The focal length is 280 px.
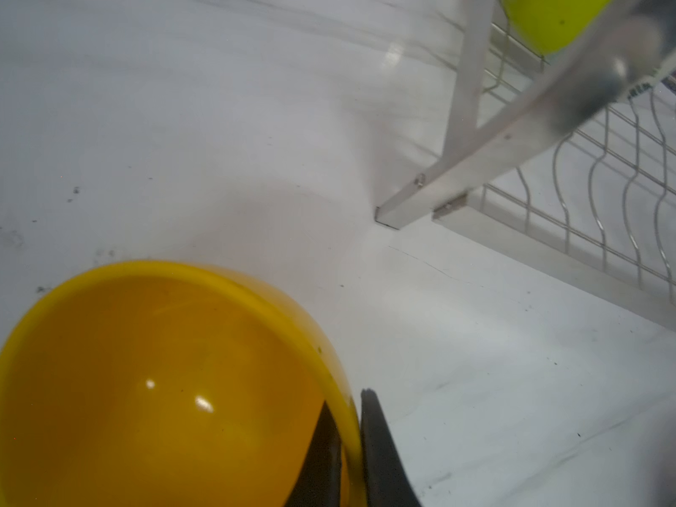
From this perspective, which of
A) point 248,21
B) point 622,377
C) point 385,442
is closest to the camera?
point 385,442

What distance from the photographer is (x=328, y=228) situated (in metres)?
0.189

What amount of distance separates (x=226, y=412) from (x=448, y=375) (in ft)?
0.472

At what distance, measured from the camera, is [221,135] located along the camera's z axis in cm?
17.9

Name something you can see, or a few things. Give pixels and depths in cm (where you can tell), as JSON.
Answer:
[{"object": "marble table", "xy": [169, 131], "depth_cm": 17.2}, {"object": "orange-yellow bowl", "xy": [160, 394]}, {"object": "dish rack", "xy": [467, 175], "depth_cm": 12.4}]

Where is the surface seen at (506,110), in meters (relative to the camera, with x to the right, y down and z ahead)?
(0.060, -0.047, 0.096)

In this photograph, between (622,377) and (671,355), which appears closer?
(622,377)

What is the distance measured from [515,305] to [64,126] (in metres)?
0.312

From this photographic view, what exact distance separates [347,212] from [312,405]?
11.3cm

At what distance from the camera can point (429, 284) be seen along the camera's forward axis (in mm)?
203

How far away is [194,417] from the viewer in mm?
132

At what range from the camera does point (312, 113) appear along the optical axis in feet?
0.648

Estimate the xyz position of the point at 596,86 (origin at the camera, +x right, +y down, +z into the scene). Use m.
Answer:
(0.075, -0.045, 0.078)

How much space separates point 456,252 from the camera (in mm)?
213

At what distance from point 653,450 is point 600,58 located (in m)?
0.341

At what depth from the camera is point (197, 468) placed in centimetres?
12.4

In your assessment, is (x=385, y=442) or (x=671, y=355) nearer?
(x=385, y=442)

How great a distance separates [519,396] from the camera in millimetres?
211
